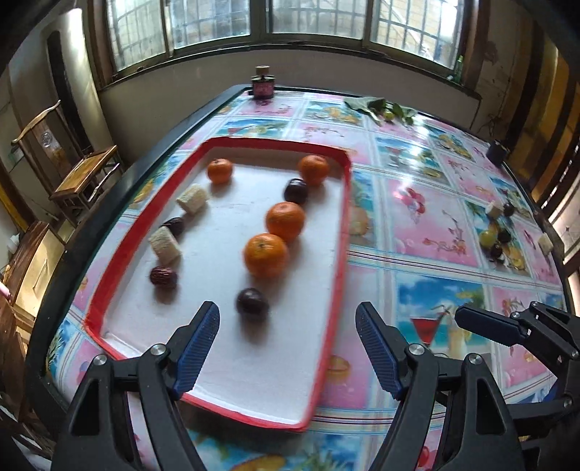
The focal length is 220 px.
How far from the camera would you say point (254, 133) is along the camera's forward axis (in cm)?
36.0

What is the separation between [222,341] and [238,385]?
0.124 feet

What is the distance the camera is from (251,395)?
136 millimetres

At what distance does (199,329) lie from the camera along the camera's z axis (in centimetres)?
8.7

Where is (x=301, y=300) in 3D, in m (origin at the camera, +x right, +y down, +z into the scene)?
(0.011, 0.046, 0.181)

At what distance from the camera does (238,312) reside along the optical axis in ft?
0.526

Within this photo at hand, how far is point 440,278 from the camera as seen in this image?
0.194 m

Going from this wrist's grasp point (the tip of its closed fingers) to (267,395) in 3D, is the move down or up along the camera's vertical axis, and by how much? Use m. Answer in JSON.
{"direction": "down", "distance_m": 0.075}

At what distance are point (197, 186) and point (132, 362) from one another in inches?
7.98

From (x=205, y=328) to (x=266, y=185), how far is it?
0.203 metres

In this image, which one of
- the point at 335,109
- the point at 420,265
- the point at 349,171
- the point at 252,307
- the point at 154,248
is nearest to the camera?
the point at 252,307

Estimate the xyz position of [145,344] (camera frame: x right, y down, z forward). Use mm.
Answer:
(-123, 86, 151)

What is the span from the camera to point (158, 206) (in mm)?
225

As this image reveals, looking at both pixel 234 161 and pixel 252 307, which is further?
pixel 234 161

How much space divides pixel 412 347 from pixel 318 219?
0.176 metres

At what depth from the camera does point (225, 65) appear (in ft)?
3.177

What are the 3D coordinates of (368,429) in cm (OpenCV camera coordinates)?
(6.0, 13.8, 11.6)

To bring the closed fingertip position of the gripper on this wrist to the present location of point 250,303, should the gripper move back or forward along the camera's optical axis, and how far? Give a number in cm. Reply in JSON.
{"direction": "forward", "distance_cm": 2.7}

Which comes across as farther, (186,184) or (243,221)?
(186,184)

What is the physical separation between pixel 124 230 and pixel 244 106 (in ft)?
1.306

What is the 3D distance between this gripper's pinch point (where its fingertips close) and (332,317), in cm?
4.1

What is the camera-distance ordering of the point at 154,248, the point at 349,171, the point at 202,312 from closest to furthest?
the point at 202,312 → the point at 154,248 → the point at 349,171

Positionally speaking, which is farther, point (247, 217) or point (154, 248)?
point (247, 217)

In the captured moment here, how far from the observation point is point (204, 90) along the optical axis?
1106 millimetres

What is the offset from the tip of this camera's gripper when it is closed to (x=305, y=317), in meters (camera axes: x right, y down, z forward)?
(0.015, 0.024, 0.042)

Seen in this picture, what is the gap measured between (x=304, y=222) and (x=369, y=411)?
0.171 m

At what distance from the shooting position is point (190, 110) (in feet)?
4.008
